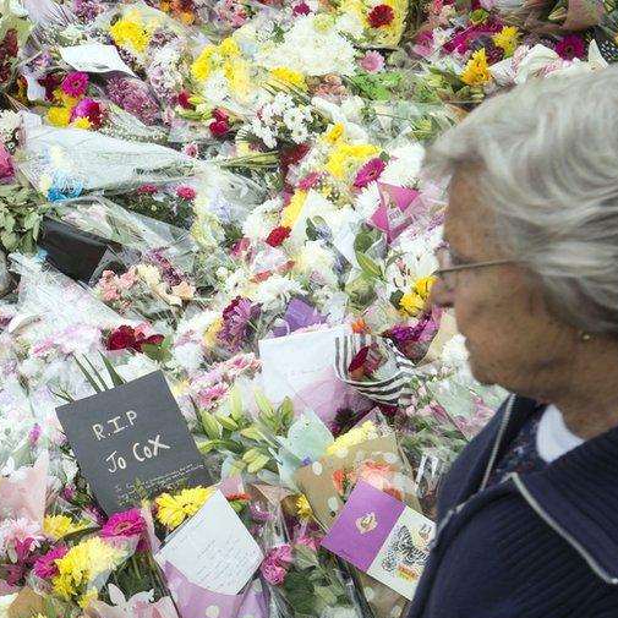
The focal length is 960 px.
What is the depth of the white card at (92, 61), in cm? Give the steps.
Endpoints: (61, 60), (128, 65)
Physical size ≈ 27.0 cm
Size in the image = √((128 - 61)² + (65 - 60)²) = 67 px
Depth = focal length · physical size / size in the image = 960 · 27.0 / 67 = 386.9 cm
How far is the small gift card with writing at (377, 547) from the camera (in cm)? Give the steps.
Endpoints: (337, 513), (424, 565)
Physical size ≈ 19.0 cm
Size in the image = √((424 - 337)² + (565 - 513)²) = 101 px
Depth = focal length · physical size / size in the image = 960 · 19.0 / 101 = 180.6 cm
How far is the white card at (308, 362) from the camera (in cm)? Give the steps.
Endpoints: (273, 400), (347, 329)
Physical size ≈ 23.4 cm
Size in the image = √((347 - 273)² + (400 - 329)²) = 103 px
Depth = focal length · physical size / size in the image = 960 · 23.4 / 103 = 218.1 cm
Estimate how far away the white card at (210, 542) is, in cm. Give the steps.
Endpoints: (226, 498), (160, 565)
Physical size ≈ 18.1 cm
Size in the image = √((226 - 160)² + (565 - 498)²) = 94 px
Depth = focal length · physical size / size in the image = 960 · 18.1 / 94 = 184.9 cm
